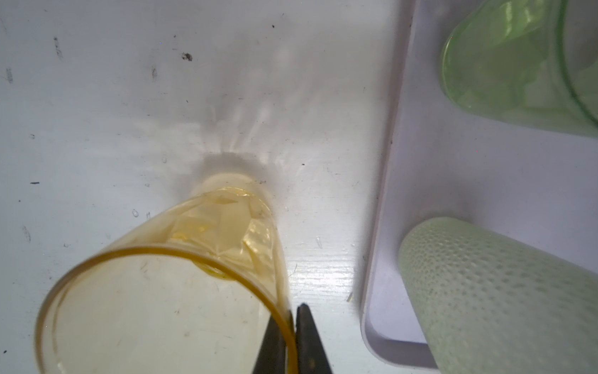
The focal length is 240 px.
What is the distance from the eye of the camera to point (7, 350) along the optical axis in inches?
7.92

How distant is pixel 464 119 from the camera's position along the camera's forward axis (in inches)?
5.78

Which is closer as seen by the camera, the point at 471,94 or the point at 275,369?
the point at 275,369

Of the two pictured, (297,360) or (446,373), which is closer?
(297,360)

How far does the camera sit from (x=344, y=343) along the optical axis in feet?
0.64

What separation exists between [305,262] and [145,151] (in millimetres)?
132

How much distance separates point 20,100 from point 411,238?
0.27 meters

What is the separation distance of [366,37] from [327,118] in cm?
4.8

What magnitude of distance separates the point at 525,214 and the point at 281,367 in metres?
0.18

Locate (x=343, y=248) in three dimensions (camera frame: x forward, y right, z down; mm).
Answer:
(173, 31, 41)

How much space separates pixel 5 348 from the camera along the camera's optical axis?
20.1cm

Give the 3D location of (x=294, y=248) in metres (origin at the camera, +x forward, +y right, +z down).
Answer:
(0.173, -0.003, 0.041)

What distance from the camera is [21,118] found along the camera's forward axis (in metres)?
0.15

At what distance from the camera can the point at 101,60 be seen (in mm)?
144

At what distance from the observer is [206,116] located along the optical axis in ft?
0.50

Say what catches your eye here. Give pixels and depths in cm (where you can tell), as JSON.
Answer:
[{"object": "frosted tumbler", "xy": [502, 304], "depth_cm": 9.1}, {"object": "amber tumbler", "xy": [156, 304]}]

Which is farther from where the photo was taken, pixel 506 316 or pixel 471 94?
pixel 471 94

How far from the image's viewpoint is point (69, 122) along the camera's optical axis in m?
0.15
